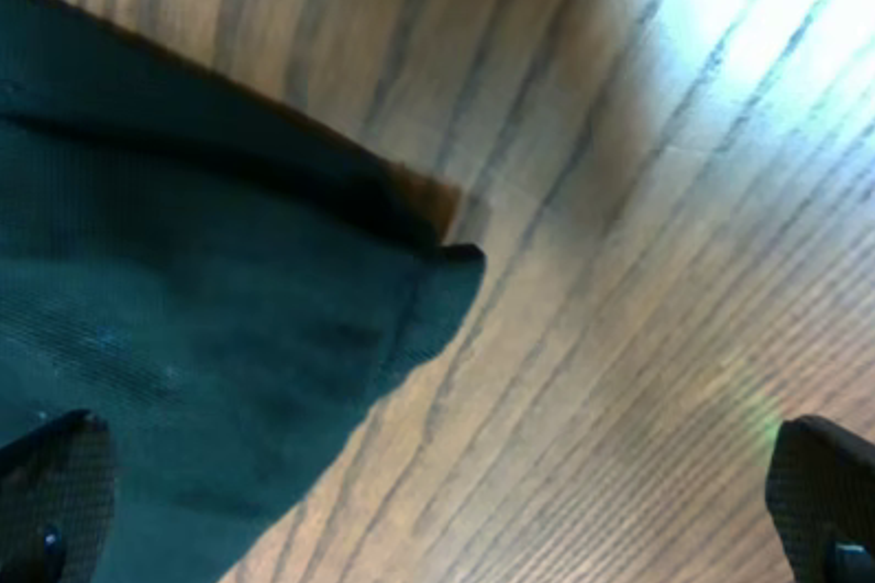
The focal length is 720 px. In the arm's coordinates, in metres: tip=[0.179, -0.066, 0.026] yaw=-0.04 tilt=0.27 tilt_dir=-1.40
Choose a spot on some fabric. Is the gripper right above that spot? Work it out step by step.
Fabric: at (60, 234)
Spot straight below the gripper: (431, 274)
Gap right in the image ≈ -0.059 m
Gap up in the image ≈ 0.009 m
Image right, in the arm's axes = (cos(yaw), sin(yaw)) = (cos(-0.04), sin(-0.04)) = (0.999, -0.040)
Image up, in the arm's axes = (-sin(yaw), cos(yaw)) = (0.040, 0.999)
Move = gap right · image right + gap up · image up = -0.059 · (0.999, -0.040) + 0.009 · (0.040, 0.999) = (-0.059, 0.011) m
Target = tip + move = (0.179, -0.066) + (-0.059, 0.011) = (0.120, -0.055) m
Distance to move = √((-0.059)² + 0.011²) = 0.060 m
Lined up (within 0.02 m)? 0.060 ≥ 0.02, so no
